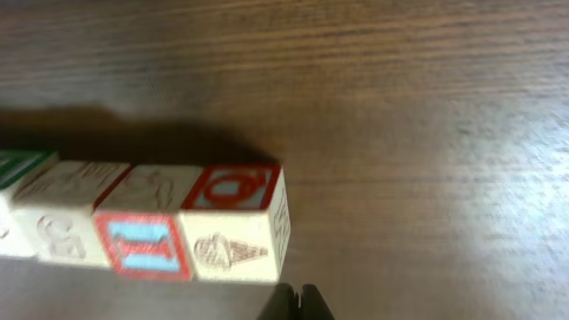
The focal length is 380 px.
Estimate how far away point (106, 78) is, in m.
0.134
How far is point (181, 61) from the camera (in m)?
0.127
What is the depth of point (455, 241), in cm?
14.9
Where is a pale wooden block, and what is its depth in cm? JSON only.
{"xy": [57, 201], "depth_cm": 12.9}
